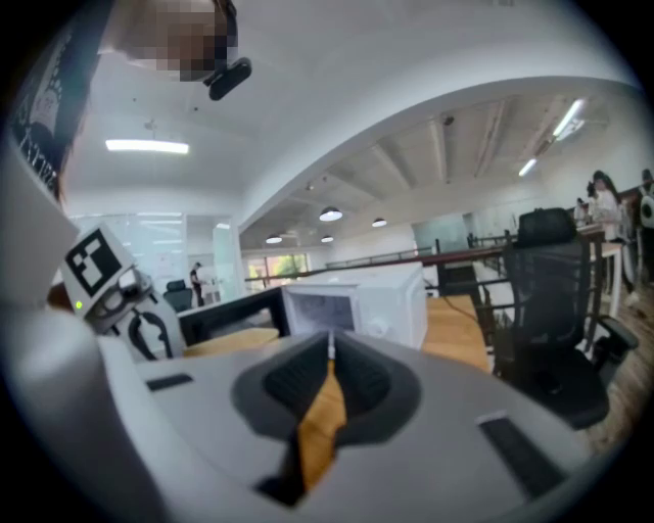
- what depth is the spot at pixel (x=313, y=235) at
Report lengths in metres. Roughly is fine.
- ~6.22 metres
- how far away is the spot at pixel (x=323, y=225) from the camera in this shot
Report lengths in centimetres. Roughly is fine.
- ~628 centimetres
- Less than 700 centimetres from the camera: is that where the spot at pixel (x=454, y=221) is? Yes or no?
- Yes
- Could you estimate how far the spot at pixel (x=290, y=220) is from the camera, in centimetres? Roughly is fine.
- ~592 centimetres
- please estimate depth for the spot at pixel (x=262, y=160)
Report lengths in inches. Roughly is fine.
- ~90 inches
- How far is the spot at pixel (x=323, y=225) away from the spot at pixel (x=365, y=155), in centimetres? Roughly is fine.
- ~331 centimetres
